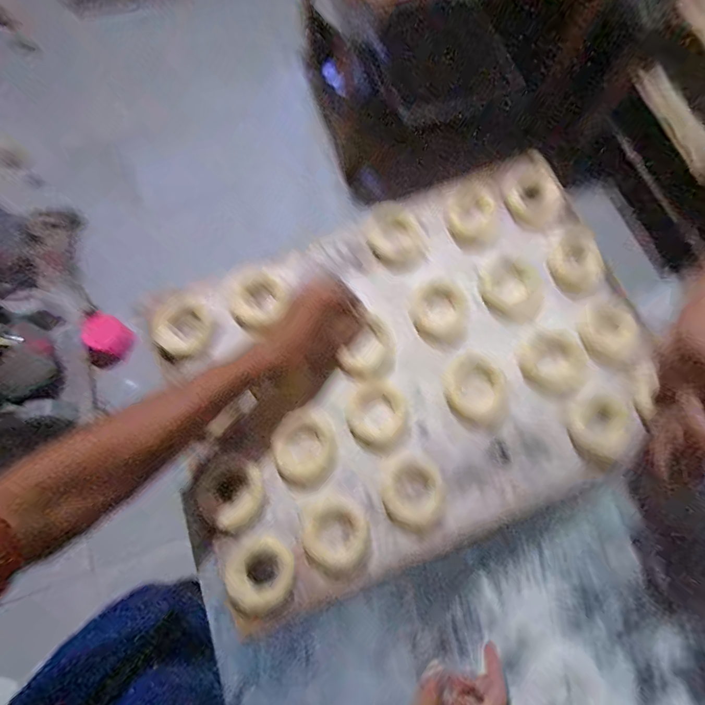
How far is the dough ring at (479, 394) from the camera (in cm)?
49.3
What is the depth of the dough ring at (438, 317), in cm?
52.7
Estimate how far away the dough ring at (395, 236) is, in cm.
54.7
